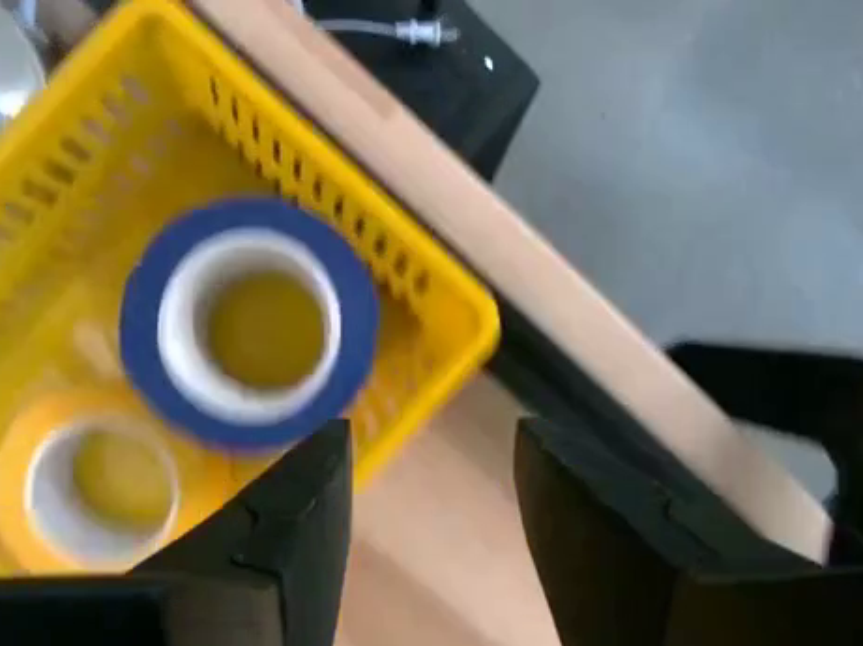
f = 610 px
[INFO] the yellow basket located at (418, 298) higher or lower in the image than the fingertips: higher
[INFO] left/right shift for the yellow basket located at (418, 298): 0.3cm to the left
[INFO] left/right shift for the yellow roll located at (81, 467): 10.4cm to the left
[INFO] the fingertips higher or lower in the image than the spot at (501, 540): higher
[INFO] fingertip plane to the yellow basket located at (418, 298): 4.8cm
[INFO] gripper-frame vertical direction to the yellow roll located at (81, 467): down
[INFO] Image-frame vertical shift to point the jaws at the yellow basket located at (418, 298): up
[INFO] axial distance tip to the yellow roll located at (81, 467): 6.4cm
